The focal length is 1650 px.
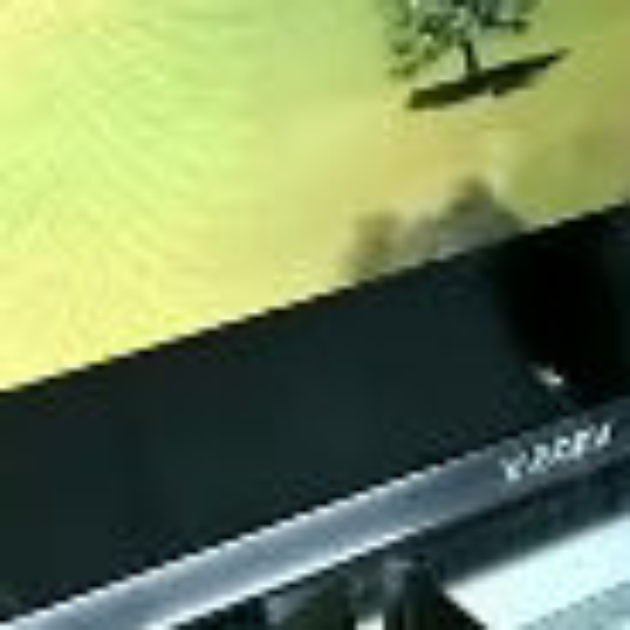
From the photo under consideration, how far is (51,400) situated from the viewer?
1.034 ft

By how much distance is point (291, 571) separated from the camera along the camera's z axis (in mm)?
335

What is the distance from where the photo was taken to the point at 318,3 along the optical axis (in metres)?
0.309

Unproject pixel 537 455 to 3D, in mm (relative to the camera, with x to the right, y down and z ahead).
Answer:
(49, 31, 360)

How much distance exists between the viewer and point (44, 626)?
0.318 meters

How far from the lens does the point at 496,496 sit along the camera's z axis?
1.169 ft

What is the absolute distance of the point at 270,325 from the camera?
1.086 feet

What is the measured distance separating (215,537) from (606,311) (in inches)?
4.02

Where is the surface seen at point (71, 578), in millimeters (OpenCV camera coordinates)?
(-48, 52, 324)

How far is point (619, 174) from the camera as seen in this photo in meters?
0.346

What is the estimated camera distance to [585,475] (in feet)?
1.199

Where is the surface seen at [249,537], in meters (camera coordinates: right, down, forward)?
(-0.013, 0.045, 0.332)

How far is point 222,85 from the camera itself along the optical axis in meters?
0.302
